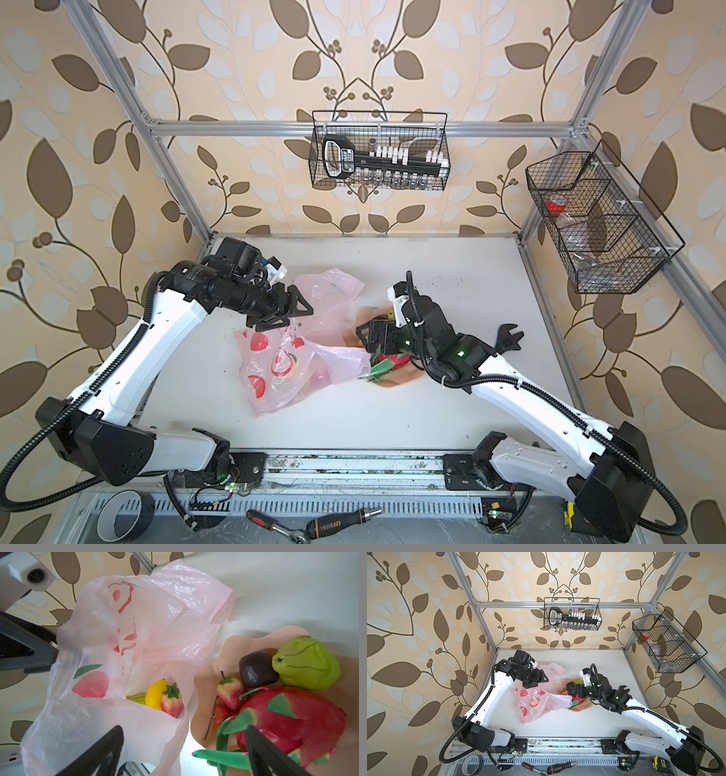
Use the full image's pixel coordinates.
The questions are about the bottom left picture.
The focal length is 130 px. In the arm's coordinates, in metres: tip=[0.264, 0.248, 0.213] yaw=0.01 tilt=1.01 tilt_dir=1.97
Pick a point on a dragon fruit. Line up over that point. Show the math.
Dragon fruit: pixel (291, 719)
Where the gripper would land: (224, 727)
Gap right in the picture: about 0.081 m
Gap up in the picture: about 0.008 m
Picture right, in the arm's axes = (cos(yaw), sin(yaw)) = (cos(0.01), sin(0.01)) = (1.000, 0.010)
Picture up, in the arm's axes = (-sin(yaw), cos(yaw)) = (-0.010, 1.000)
Move = gap right * picture right + gap up * picture up = 0.081 * (1.000, 0.010) + 0.008 * (-0.010, 1.000) = (0.081, 0.009) m
Goal = tip + move = (0.264, 0.248) + (0.081, 0.009) = (0.345, 0.257) m
Distance to move = sqrt(0.081^2 + 0.009^2) = 0.081 m
Lined up already (within 0.02 m)? 0.081 >= 0.02, so no
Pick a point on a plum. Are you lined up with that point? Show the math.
Plum: pixel (256, 669)
Where the gripper would land: (224, 727)
Gap right in the picture: about 0.061 m
Gap up in the picture: about 0.078 m
Picture right, in the arm's axes = (cos(yaw), sin(yaw)) = (cos(0.01), sin(0.01)) = (1.000, 0.010)
Picture up, in the arm's axes = (-sin(yaw), cos(yaw)) = (-0.010, 1.000)
Move = gap right * picture right + gap up * picture up = 0.061 * (1.000, 0.010) + 0.078 * (-0.010, 1.000) = (0.060, 0.079) m
Goal = tip + move = (0.264, 0.248) + (0.060, 0.079) = (0.324, 0.327) m
Distance to move = sqrt(0.060^2 + 0.079^2) = 0.099 m
Lined up (within 0.02 m)? 0.099 >= 0.02, so no
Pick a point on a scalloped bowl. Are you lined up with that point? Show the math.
Scalloped bowl: pixel (205, 672)
Where the gripper would land: (224, 727)
Gap right in the picture: about -0.029 m
Gap up in the picture: about 0.095 m
Picture right, in the arm's axes = (cos(yaw), sin(yaw)) = (cos(0.01), sin(0.01)) = (1.000, 0.010)
Picture up, in the arm's axes = (-sin(yaw), cos(yaw)) = (-0.010, 1.000)
Move = gap right * picture right + gap up * picture up = -0.029 * (1.000, 0.010) + 0.095 * (-0.010, 1.000) = (-0.030, 0.095) m
Goal = tip + move = (0.264, 0.248) + (-0.030, 0.095) = (0.234, 0.343) m
Distance to move = sqrt((-0.030)^2 + 0.095^2) = 0.100 m
Lined up (within 0.02 m)? 0.100 >= 0.02, so no
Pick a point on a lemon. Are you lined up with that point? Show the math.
Lemon: pixel (153, 693)
Where the gripper would land: (224, 727)
Gap right in the picture: about -0.170 m
Gap up in the picture: about 0.070 m
Picture right, in the arm's axes = (cos(yaw), sin(yaw)) = (cos(0.01), sin(0.01)) = (1.000, 0.010)
Picture up, in the arm's axes = (-sin(yaw), cos(yaw)) = (-0.010, 1.000)
Move = gap right * picture right + gap up * picture up = -0.170 * (1.000, 0.010) + 0.070 * (-0.010, 1.000) = (-0.171, 0.068) m
Goal = tip + move = (0.264, 0.248) + (-0.171, 0.068) = (0.093, 0.316) m
Distance to move = sqrt((-0.171)^2 + 0.068^2) = 0.184 m
Lined up (within 0.02 m)? 0.184 >= 0.02, so no
